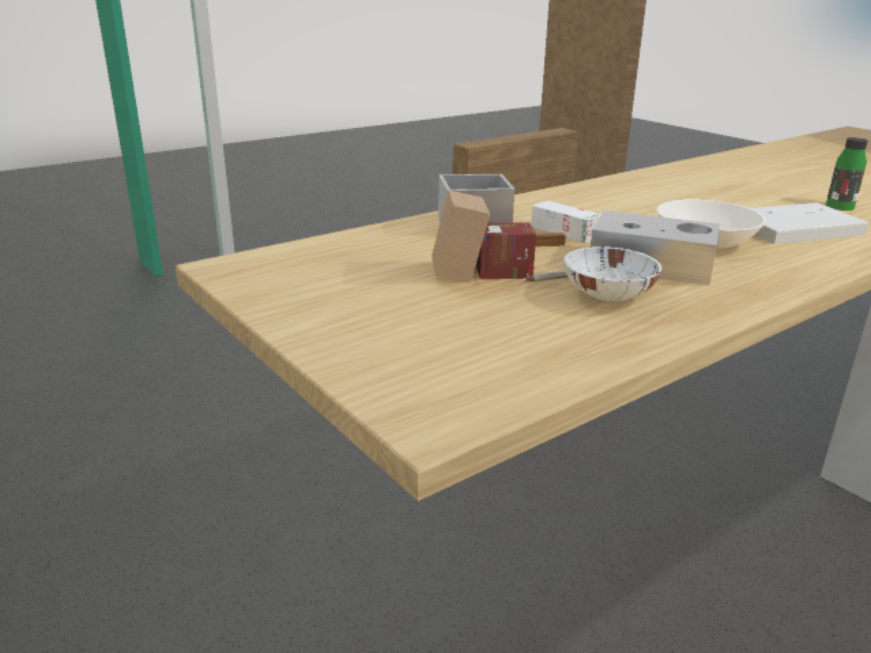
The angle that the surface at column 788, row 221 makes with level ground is 0°.
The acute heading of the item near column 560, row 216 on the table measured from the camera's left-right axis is 44°.
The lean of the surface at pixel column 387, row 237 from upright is 90°.
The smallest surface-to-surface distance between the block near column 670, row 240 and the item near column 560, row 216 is 0.8 inches.
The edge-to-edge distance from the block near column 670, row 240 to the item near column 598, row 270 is 0.9 inches.
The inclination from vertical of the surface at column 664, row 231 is 89°.
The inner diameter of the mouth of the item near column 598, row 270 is 4.1 inches.
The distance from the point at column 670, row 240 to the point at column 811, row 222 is 12.5 inches.
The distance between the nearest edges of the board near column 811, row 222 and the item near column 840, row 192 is 2.2 inches.
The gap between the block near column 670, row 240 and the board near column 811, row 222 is 5.2 inches.
